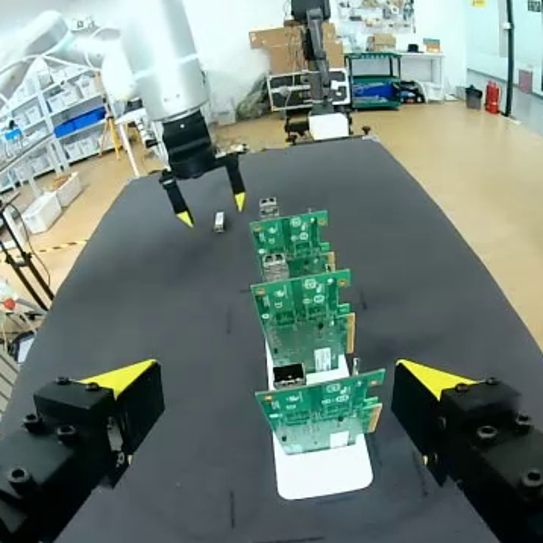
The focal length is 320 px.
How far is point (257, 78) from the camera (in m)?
3.532
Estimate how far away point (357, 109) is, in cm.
349.6
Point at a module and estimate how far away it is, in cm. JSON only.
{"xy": [317, 416], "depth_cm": 16.8}
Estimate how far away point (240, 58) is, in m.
3.363
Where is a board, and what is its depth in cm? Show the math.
Location: (290, 237)
Edge pixels: (256, 253), (320, 241)
Apparent size = sqrt((320 - 256)**2 + (253 - 241)**2) = 65 px
Actual size ~ 5.7 cm
Depth = focal length * actual size / apparent size = 320 * 5.7 / 65 = 28.1 cm
